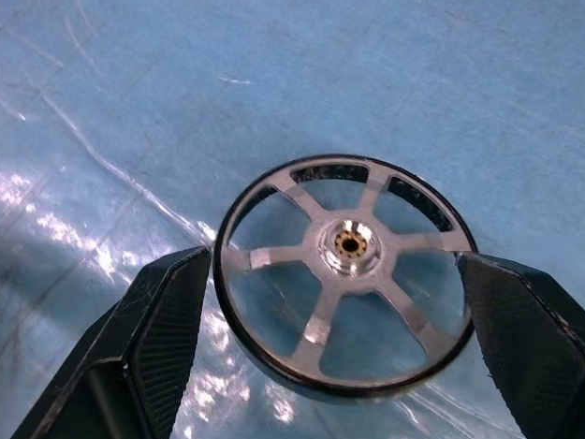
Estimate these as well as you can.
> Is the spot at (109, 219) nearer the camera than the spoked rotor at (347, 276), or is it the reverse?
spoked rotor at (347, 276)
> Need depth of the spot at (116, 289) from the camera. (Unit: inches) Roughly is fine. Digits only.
6
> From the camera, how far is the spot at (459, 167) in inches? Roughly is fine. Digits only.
6
